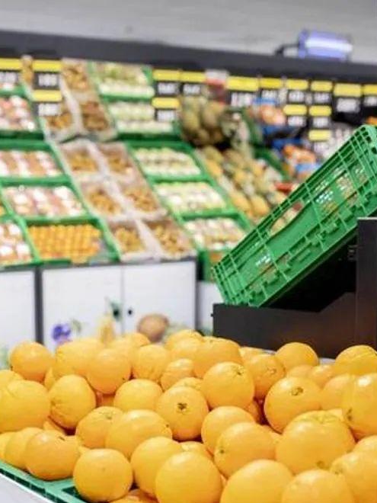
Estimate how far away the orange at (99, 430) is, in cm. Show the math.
Edges: (109, 406), (86, 447)
Physical size ≈ 10.9 cm
Size in pixels = √((109 - 86)² + (447 - 406)²) = 47 px
Focal length ≈ 860 px
Distance = focal length × physical size / size in pixels = 860 × 10.9 / 47 = 199.4 cm
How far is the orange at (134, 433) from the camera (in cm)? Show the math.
Edges: (104, 446), (164, 419)
Physical size ≈ 13.9 cm
Size in pixels = √((164 - 104)² + (446 - 419)²) = 66 px
Distance = focal length × physical size / size in pixels = 860 × 13.9 / 66 = 181.1 cm
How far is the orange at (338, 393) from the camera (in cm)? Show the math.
Edges: (344, 373), (325, 409)
Physical size ≈ 8.7 cm
Size in pixels = √((344 - 325)² + (409 - 373)²) = 41 px
Distance = focal length × physical size / size in pixels = 860 × 8.7 / 41 = 182.5 cm
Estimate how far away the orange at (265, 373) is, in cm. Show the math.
Edges: (251, 355), (264, 397)
Physical size ≈ 10.4 cm
Size in pixels = √((264 - 251)² + (397 - 355)²) = 44 px
Distance = focal length × physical size / size in pixels = 860 × 10.4 / 44 = 203.3 cm
